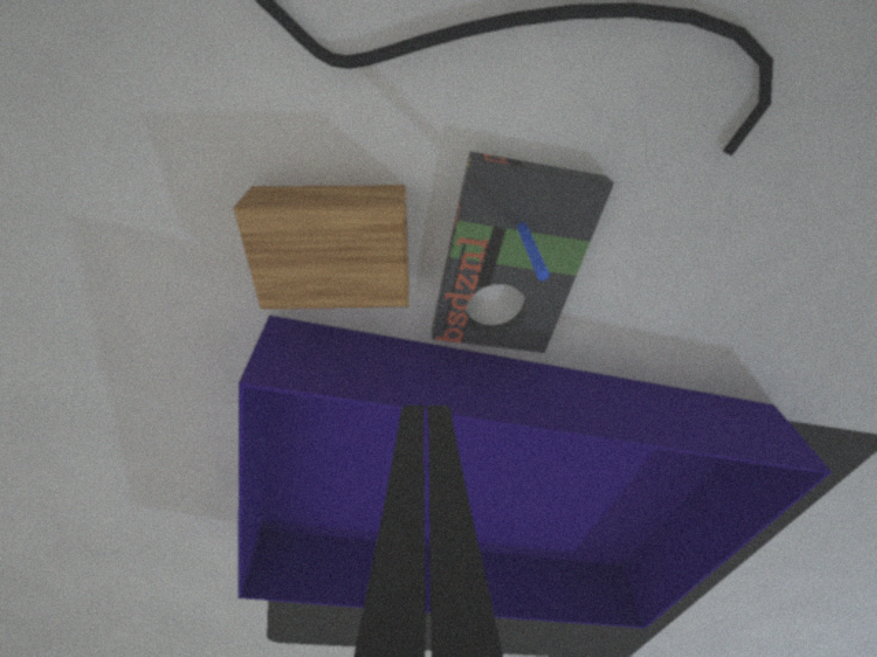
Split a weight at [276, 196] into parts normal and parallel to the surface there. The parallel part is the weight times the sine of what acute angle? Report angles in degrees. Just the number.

90

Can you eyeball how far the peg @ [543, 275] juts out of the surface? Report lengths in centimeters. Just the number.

4.2

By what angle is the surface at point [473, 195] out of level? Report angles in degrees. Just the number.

0

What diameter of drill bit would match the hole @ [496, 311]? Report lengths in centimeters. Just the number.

3.1

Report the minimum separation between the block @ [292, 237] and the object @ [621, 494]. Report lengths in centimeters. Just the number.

2.1

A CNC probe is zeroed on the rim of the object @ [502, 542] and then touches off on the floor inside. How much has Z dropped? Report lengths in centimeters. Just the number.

4.8

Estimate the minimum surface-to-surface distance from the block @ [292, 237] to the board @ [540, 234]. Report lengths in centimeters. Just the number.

1.6

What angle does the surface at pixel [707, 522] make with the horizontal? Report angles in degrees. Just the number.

90

